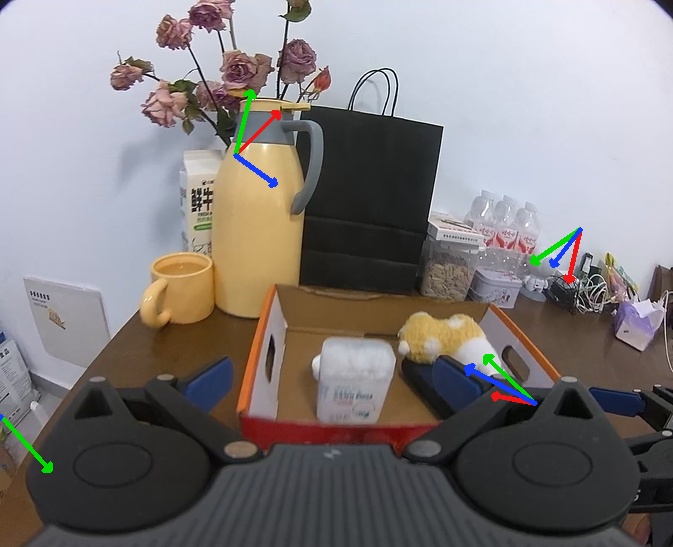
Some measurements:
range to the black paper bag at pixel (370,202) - 0.547 meters.
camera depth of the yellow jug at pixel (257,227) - 0.408 meters.
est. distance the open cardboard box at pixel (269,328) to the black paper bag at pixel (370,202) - 0.315 meters.
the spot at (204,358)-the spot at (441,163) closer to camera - The spot at (204,358).
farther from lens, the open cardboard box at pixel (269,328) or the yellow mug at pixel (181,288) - The yellow mug.
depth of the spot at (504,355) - 0.381 meters.
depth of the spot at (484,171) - 0.625 meters.
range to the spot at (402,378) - 0.371 meters.
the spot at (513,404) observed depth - 0.080 meters.
